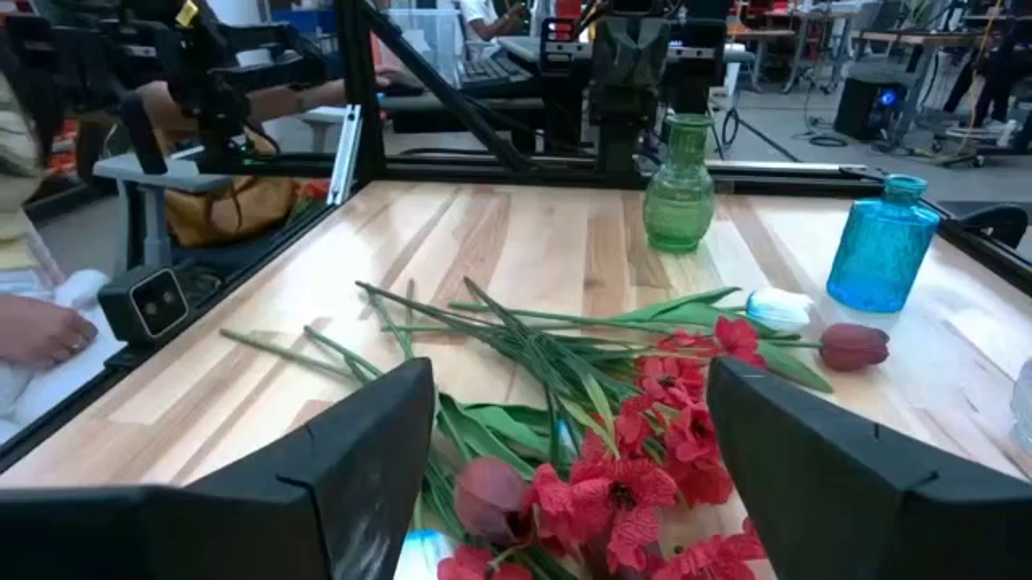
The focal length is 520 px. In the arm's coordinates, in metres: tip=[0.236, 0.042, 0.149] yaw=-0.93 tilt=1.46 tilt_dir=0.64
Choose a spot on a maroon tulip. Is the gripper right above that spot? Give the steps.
Maroon tulip: at (853, 342)
Spot straight below the gripper: below the image
Gap right in the image ≈ 0.218 m
Gap up in the image ≈ 0.219 m
Image right, in the arm's axes = (cos(yaw), sin(yaw)) = (cos(-0.93), sin(-0.93)) = (0.598, -0.802)
Image up, in the arm's axes = (-sin(yaw), cos(yaw)) = (0.802, 0.598)
Move = gap right × image right + gap up × image up = 0.218 × (0.598, -0.802) + 0.219 × (0.802, 0.598) = (0.306, -0.044) m
Goal = tip + move = (0.236, 0.042) + (0.306, -0.044) = (0.542, -0.002) m
Length of the move = √(0.306² + (-0.044)²) = 0.309 m
Lined up (within 0.02 m)? 0.309 ≥ 0.02, so no
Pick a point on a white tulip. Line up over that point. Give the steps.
White tulip: at (778, 306)
Spot straight below the gripper: below the image
Gap right in the image ≈ 0.178 m
Gap up in the image ≈ 0.254 m
Image right, in the arm's axes = (cos(yaw), sin(yaw)) = (cos(-0.93), sin(-0.93)) = (0.598, -0.802)
Image up, in the arm's axes = (-sin(yaw), cos(yaw)) = (0.802, 0.598)
Move = gap right × image right + gap up × image up = 0.178 × (0.598, -0.802) + 0.254 × (0.802, 0.598) = (0.310, 0.009) m
Goal = tip + move = (0.236, 0.042) + (0.310, 0.009) = (0.546, 0.051) m
Length of the move = √(0.310² + 0.009²) = 0.310 m
Lined up to begin with (within 0.02 m)? 0.310 ≥ 0.02, so no
